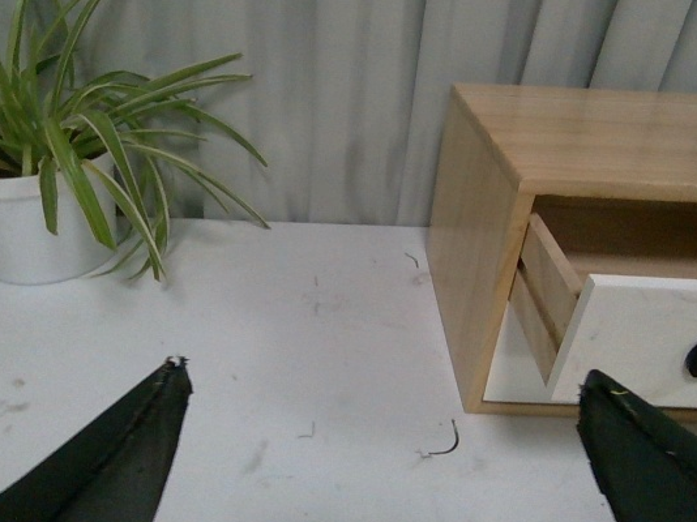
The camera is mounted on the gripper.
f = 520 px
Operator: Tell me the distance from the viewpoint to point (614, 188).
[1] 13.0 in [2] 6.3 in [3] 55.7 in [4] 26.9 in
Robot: [1] 13.0 in
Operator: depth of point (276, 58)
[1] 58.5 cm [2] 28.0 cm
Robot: [1] 58.5 cm
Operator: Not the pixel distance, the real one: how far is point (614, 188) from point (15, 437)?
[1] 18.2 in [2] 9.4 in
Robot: [1] 18.2 in
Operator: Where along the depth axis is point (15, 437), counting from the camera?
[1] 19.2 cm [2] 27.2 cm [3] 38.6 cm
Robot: [3] 38.6 cm
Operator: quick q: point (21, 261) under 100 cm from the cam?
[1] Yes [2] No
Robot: [1] Yes
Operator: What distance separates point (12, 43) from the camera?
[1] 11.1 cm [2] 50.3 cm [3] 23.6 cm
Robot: [2] 50.3 cm
